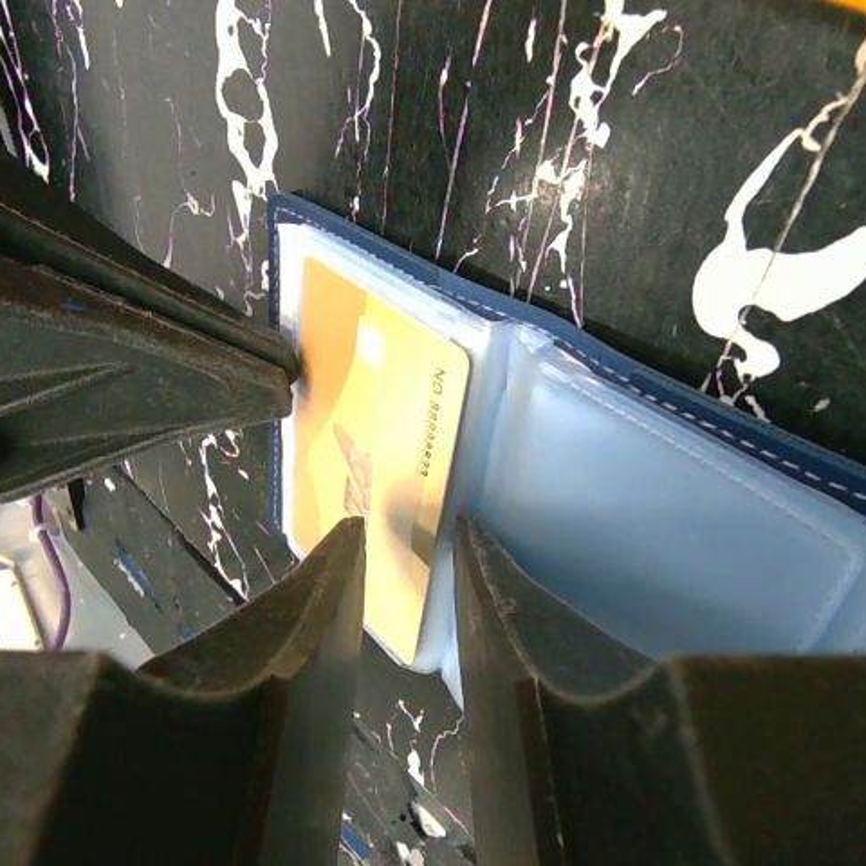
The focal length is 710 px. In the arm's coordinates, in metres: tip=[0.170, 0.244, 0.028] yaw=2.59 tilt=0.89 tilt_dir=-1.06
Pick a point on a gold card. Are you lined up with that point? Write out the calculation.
Gold card: pixel (385, 379)
Where the gripper would land if lowered straight down: (415, 530)
Gap right in the picture ≈ -0.011 m
Gap up in the picture ≈ 0.031 m
Picture right, in the arm's axes = (cos(yaw), sin(yaw)) = (cos(2.59), sin(2.59)) = (-0.852, 0.524)
Picture up, in the arm's axes = (-sin(yaw), cos(yaw)) = (-0.524, -0.852)
Move = gap right · picture right + gap up · picture up = -0.011 · (-0.852, 0.524) + 0.031 · (-0.524, -0.852) = (-0.007, -0.032) m
New position = tip + move = (0.170, 0.244) + (-0.007, -0.032) = (0.163, 0.212) m
Distance to move = √((-0.007)² + (-0.032)²) = 0.033 m
Lined up (within 0.02 m)? 0.033 ≥ 0.02, so no
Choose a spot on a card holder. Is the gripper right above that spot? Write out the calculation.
Card holder: pixel (661, 509)
Where the gripper would land if lowered straight down: (415, 530)
Gap right in the picture ≈ 0.051 m
Gap up in the picture ≈ 0.028 m
Picture right, in the arm's axes = (cos(yaw), sin(yaw)) = (cos(2.59), sin(2.59)) = (-0.852, 0.524)
Picture up, in the arm's axes = (-sin(yaw), cos(yaw)) = (-0.524, -0.852)
Move = gap right · picture right + gap up · picture up = 0.051 · (-0.852, 0.524) + 0.028 · (-0.524, -0.852) = (-0.058, 0.003) m
New position = tip + move = (0.170, 0.244) + (-0.058, 0.003) = (0.112, 0.247) m
Distance to move = √((-0.058)² + 0.003²) = 0.058 m
Lined up (within 0.02 m)? 0.058 ≥ 0.02, so no
